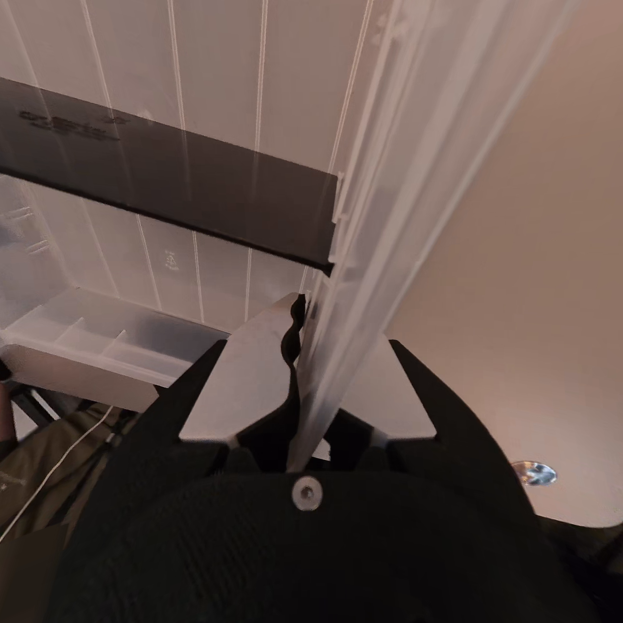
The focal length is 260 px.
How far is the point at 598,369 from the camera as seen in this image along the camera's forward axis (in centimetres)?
16.0

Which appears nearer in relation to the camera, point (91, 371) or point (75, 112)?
point (75, 112)

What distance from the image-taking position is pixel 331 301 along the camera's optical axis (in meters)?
0.07

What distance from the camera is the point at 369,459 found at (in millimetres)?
59

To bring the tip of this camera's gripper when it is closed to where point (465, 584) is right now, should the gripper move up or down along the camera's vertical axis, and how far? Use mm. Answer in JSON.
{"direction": "down", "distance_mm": 49}

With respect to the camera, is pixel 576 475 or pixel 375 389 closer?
pixel 375 389

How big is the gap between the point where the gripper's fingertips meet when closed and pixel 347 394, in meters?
0.08

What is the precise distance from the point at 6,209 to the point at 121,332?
0.324 ft

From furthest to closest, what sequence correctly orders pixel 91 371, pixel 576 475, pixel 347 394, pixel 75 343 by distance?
pixel 91 371 → pixel 576 475 → pixel 75 343 → pixel 347 394

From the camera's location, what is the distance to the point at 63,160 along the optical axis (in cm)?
9.7

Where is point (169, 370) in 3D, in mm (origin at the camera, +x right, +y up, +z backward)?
(-107, -44, -196)

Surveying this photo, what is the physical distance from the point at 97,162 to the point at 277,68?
0.09 m

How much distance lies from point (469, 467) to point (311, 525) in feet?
0.12

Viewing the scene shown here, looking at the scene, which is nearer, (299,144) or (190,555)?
(190,555)

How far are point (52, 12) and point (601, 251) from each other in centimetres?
29.8

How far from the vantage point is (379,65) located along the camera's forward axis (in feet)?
0.35

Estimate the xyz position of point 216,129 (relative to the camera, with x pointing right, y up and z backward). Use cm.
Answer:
(-5.2, 10.0, -14.3)

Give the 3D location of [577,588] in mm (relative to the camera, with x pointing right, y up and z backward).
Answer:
(1215, -1266, -1194)

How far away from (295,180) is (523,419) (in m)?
0.23

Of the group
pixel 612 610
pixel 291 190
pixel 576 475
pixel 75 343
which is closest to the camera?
pixel 291 190

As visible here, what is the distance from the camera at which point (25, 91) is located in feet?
0.46

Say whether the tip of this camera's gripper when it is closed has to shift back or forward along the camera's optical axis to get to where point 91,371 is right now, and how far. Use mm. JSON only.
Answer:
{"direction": "forward", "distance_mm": 225}

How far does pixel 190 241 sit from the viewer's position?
0.576 feet

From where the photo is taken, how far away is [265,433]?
0.07 m

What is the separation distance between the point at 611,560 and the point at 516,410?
5.999ft

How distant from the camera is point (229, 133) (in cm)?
14.3

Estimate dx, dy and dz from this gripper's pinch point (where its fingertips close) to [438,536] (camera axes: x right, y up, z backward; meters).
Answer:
(0.023, -0.046, 0.100)
